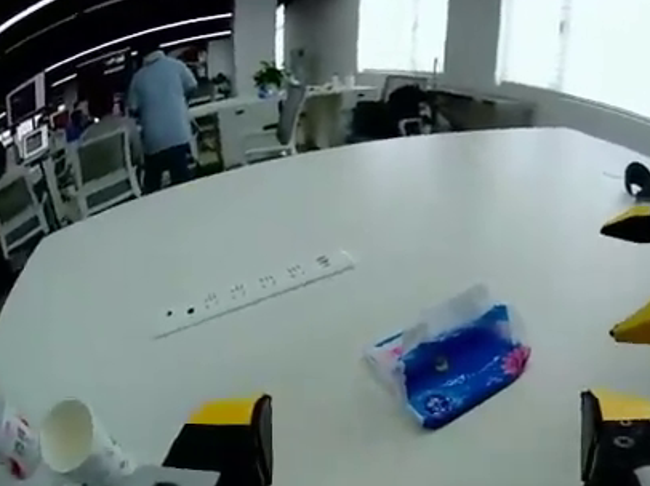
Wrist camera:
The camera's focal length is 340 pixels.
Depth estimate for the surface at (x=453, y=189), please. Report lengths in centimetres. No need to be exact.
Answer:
68
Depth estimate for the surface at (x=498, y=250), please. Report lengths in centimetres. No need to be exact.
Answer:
46
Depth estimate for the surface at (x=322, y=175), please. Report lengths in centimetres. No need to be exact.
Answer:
81
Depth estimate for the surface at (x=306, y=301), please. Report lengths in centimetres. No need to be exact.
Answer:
41
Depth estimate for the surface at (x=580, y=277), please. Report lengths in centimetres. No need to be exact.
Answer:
38
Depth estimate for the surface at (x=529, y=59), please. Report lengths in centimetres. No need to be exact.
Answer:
194
